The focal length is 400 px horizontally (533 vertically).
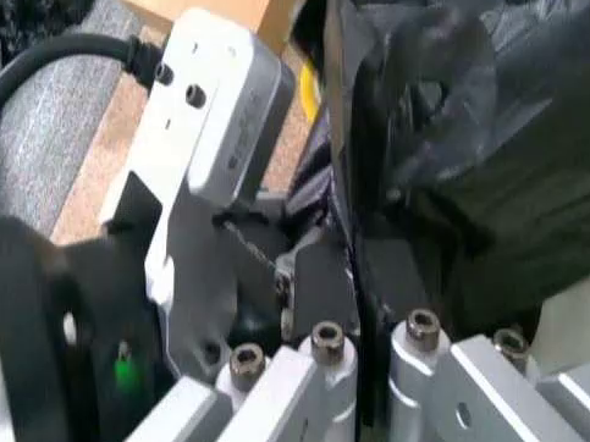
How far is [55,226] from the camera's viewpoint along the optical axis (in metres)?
0.686

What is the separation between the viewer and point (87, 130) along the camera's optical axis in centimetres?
69.6

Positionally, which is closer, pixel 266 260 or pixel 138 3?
pixel 266 260

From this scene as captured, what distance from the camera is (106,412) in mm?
123

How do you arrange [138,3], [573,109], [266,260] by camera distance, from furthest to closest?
1. [138,3]
2. [266,260]
3. [573,109]

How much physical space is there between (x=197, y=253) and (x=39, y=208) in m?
0.714

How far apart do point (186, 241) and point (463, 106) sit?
0.303ft

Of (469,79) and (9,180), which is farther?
(9,180)

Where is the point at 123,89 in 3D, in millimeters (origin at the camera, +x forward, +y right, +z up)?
(676, -287, 165)

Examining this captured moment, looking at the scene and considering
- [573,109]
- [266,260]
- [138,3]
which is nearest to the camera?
[573,109]

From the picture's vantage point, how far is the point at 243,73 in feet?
0.396

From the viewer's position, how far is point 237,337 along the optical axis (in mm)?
146

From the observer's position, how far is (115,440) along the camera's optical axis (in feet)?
0.414

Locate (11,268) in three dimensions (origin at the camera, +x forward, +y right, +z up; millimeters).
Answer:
(106, -74, -9)

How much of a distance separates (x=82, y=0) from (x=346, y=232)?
823 millimetres

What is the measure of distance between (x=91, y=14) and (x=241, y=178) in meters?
0.770

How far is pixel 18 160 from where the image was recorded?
0.761 meters

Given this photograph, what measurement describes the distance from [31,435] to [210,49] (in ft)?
0.310

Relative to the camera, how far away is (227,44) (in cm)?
12.4

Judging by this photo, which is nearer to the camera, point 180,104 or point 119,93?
point 180,104

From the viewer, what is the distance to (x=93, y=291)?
123 mm

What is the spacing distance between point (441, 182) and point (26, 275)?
11.6cm

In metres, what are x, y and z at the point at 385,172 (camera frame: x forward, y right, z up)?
(0.121, 0.028, 0.011)
